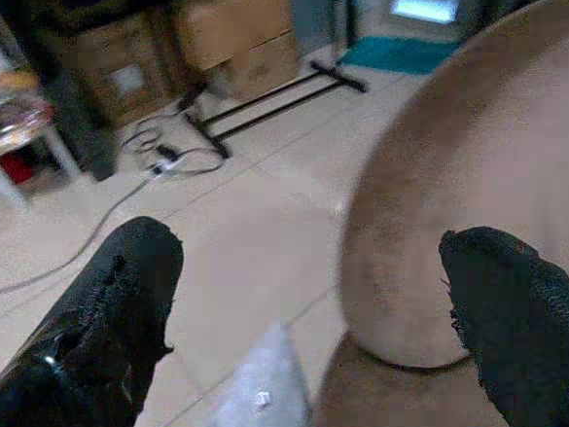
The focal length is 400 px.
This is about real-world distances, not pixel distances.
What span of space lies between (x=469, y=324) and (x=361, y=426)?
0.394m

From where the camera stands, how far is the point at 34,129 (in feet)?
3.927

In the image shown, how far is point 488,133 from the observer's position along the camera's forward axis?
0.345 m

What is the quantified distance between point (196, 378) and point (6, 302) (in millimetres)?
617

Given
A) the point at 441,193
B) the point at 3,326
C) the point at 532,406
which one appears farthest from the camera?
the point at 3,326

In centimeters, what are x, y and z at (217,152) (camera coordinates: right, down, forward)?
(-24.0, -22.1, 141.8)

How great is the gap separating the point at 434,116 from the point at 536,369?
1.084ft

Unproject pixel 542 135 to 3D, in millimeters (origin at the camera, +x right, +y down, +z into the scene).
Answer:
(230, -70, 351)

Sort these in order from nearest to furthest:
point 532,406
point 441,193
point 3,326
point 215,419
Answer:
point 532,406 → point 441,193 → point 215,419 → point 3,326

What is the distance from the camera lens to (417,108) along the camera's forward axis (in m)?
0.379

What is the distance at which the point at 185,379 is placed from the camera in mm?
868

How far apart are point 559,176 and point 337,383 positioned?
1.067ft

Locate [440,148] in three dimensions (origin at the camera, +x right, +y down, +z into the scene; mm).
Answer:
(138, -58, 349)

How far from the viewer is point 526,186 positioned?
36.0 cm

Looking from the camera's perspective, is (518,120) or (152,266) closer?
(152,266)

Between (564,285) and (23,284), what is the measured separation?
131.7cm

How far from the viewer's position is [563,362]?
64 millimetres

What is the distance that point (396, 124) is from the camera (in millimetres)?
384

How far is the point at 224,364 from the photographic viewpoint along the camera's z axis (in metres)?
0.880

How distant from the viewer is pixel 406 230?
1.164ft

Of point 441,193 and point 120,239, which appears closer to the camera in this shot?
point 120,239

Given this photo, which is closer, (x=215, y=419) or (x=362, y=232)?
(x=362, y=232)

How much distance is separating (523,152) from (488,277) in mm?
323
